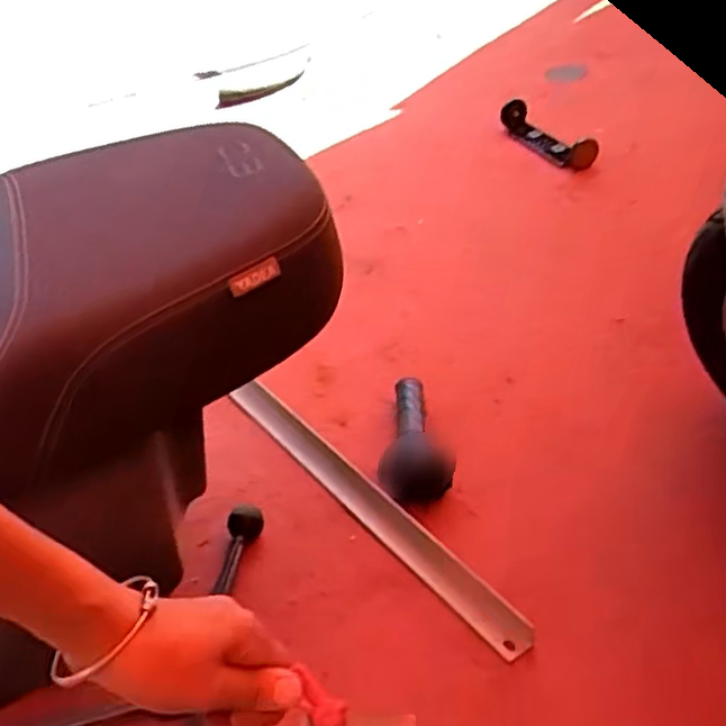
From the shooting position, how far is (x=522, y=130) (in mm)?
1420

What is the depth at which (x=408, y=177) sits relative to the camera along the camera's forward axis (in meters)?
1.395

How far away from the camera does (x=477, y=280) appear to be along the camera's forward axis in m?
1.165

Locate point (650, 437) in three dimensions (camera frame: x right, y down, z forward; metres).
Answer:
(0.330, 0.086, 0.883)

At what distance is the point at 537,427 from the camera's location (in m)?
0.922

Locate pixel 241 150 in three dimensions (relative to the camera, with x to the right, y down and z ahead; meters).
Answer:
(-0.102, -0.179, 0.644)

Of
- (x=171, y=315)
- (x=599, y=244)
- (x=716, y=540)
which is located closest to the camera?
(x=171, y=315)

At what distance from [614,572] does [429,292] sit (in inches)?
20.36

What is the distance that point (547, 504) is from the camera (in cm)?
82.3

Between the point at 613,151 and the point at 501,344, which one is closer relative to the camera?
the point at 501,344

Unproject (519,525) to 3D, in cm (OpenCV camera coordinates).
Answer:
(16.2, 16.8, 79.5)

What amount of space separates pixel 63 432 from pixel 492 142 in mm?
1085

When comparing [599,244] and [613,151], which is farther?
[613,151]

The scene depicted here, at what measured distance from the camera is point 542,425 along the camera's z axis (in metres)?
0.924

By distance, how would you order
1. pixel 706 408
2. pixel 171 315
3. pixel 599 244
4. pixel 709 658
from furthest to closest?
pixel 599 244
pixel 706 408
pixel 709 658
pixel 171 315

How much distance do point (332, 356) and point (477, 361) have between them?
0.640ft

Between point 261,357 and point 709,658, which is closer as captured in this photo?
point 261,357

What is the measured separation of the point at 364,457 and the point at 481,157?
715 millimetres

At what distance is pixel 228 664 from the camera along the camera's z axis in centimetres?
36.6

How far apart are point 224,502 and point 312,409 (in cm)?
19.8

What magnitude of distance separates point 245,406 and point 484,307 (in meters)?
0.380

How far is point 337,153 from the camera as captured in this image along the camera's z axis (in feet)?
5.015

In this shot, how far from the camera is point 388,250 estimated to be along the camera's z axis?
4.087 feet
